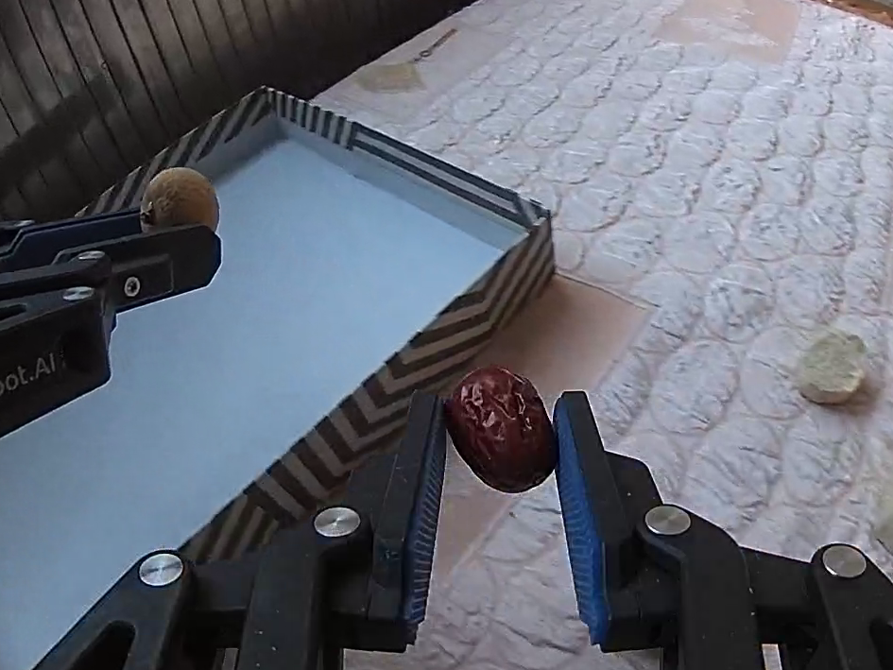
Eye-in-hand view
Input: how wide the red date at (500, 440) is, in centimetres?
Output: 2.0 centimetres or so.
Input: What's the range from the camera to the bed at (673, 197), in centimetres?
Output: The bed at (673, 197) sits about 27.4 centimetres away.
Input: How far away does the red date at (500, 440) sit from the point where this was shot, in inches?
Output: Close to 4.3 inches.
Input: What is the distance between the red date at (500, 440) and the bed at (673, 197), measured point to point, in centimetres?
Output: Best guess: 19.8 centimetres.
